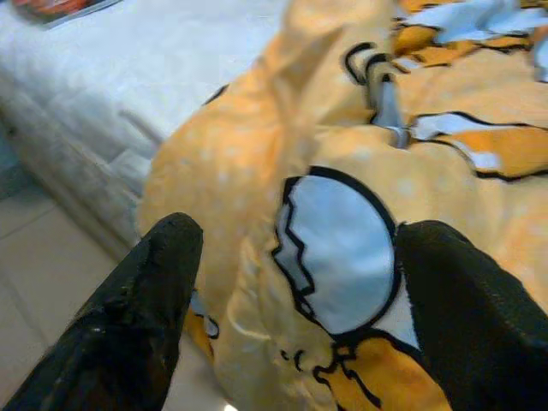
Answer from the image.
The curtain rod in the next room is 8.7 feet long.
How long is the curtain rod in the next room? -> The curtain rod is 8.7 feet long.
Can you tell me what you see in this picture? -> A yellow-orange fabric with a bold cartoon print lies bunched up over the edge of a whitish, mattress-like surface, with a pale tiled floor at the lower left.
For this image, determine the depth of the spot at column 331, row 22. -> Approximately 244 mm.
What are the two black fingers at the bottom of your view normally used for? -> Gripping and holding objects
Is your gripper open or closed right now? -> My gripper is open.
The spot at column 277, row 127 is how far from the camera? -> Approximately 308 mm.
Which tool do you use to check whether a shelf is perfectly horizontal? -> You use a spirit level.
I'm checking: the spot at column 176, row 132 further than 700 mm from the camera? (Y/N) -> N.
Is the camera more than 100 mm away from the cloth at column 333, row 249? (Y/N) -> Y.
